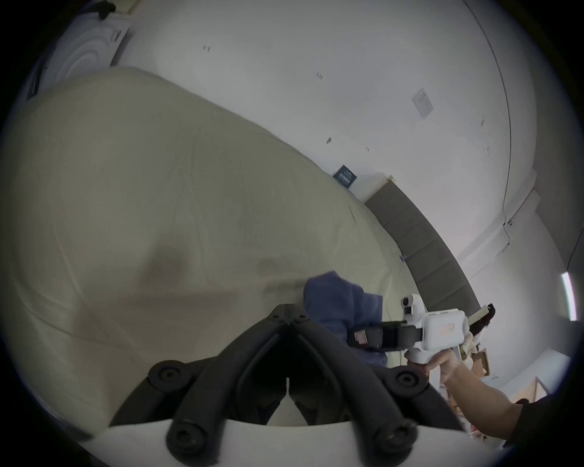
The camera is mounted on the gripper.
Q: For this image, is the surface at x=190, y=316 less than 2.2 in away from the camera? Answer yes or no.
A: No.
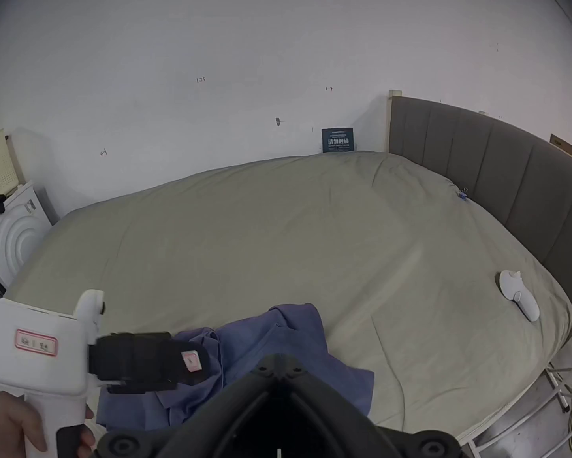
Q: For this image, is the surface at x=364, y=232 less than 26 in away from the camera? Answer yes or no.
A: Yes.
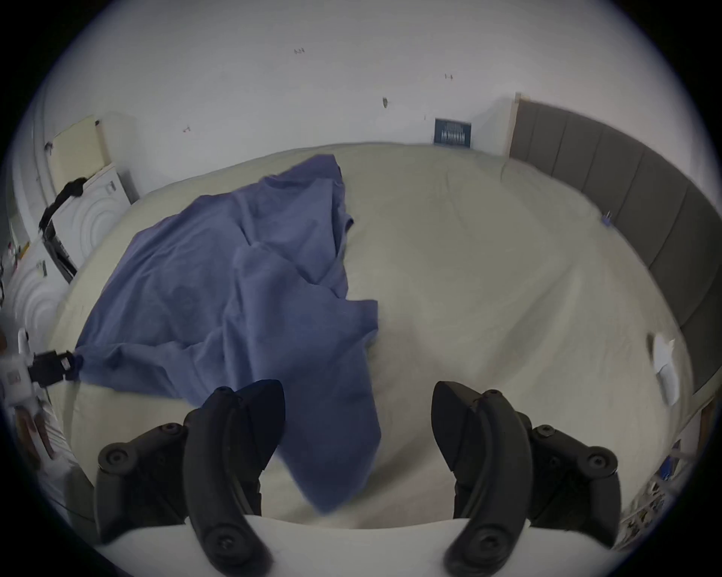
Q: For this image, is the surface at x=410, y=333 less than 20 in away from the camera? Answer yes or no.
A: Yes.
